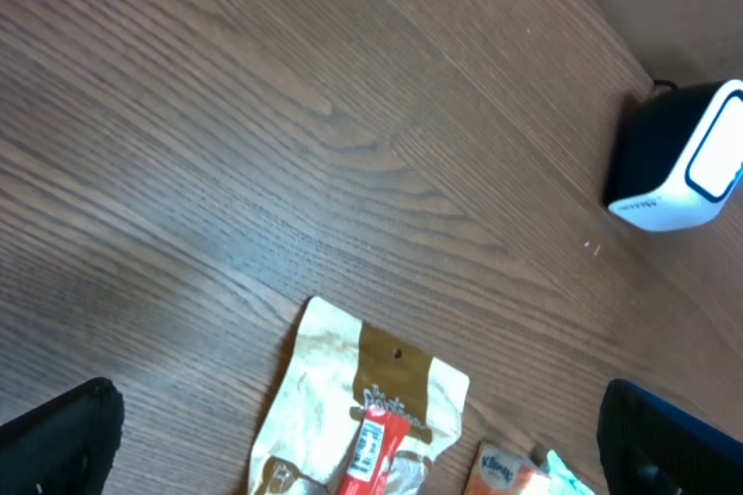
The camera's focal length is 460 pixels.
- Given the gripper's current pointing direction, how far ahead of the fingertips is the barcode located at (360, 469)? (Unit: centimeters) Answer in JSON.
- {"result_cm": 11.1}
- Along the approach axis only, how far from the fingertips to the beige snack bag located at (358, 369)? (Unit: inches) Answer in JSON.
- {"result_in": 6.0}
